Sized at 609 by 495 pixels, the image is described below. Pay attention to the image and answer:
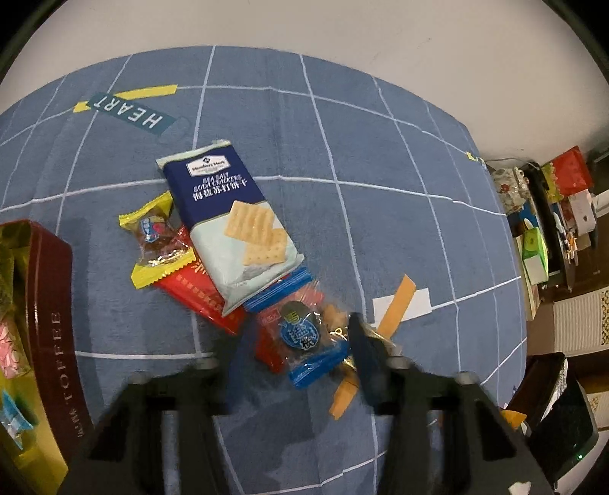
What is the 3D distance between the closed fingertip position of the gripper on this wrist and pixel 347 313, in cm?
5.5

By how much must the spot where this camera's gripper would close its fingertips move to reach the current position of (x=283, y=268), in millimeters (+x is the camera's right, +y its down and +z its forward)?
(-11, -29, 5)

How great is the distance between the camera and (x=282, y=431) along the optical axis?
133mm

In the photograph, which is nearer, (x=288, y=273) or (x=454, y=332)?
(x=288, y=273)

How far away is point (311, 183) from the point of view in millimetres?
192

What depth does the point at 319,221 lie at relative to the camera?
0.609 feet

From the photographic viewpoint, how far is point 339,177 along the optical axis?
0.206m

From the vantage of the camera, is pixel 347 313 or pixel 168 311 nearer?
pixel 168 311

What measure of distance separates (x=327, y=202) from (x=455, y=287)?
176 millimetres

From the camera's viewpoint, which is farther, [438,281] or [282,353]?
[438,281]

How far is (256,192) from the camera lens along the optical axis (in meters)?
0.152

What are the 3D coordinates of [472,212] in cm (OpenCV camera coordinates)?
(26.0, -7.2, 28.7)

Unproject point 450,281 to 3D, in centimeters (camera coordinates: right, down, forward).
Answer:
(16.5, 2.6, 22.5)

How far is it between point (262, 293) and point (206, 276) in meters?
0.036

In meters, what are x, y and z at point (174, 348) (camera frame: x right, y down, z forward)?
(-0.083, 0.058, 0.127)

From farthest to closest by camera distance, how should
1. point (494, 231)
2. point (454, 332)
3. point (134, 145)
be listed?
point (494, 231) > point (454, 332) > point (134, 145)

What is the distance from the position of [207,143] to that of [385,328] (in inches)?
8.50

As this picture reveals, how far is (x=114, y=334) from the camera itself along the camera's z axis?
4.45 inches

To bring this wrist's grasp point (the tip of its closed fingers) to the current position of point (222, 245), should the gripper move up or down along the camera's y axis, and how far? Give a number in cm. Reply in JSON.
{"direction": "up", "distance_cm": 4.2}

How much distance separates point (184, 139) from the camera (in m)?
0.164

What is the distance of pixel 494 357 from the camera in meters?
0.234

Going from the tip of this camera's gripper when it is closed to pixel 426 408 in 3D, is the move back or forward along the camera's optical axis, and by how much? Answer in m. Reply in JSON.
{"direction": "back", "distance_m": 0.078}

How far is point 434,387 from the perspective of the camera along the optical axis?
6.4 cm

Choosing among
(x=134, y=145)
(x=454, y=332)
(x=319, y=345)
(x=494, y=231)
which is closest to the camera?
(x=319, y=345)

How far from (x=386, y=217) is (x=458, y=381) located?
0.567 ft

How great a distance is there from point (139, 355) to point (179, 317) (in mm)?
40

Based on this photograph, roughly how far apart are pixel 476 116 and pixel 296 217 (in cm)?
55.1
